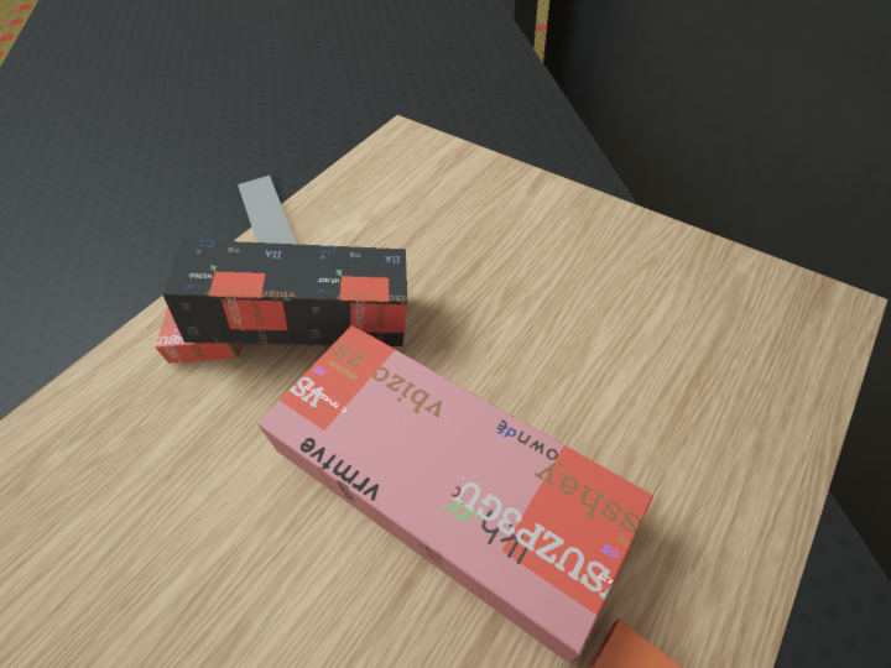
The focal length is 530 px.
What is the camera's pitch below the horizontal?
54°
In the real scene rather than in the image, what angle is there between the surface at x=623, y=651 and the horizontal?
0°
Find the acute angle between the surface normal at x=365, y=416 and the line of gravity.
0°
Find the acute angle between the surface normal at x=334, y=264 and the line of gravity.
10°
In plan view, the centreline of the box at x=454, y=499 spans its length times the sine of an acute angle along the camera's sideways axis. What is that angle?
52°
